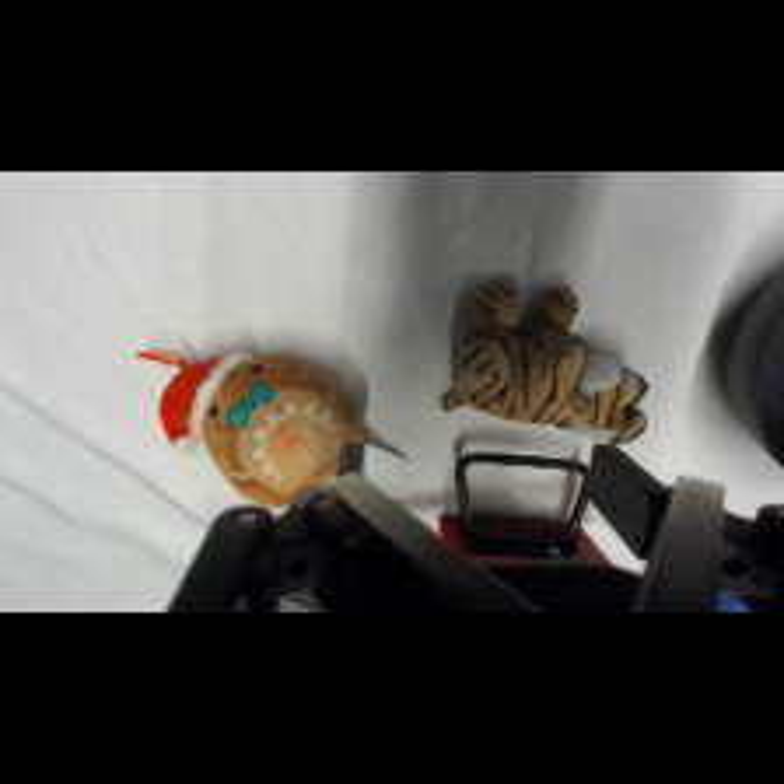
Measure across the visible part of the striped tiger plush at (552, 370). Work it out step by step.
Actual size ≈ 9.3 cm
Opposite edges: (542, 422), (568, 292)
Size in pixels = √((568 − 542)² + (422 − 292)²) = 133 px
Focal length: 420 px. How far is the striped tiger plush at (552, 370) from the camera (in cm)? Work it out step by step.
Depth = focal length × actual size / size in pixels = 420 × 9.3 / 133 = 29.4 cm
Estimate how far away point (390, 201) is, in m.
0.293
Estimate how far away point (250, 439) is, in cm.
26.9
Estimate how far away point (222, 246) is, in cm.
30.4
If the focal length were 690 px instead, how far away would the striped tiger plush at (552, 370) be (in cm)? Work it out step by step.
Depth = focal length × actual size / size in pixels = 690 × 9.3 / 133 = 48.2 cm
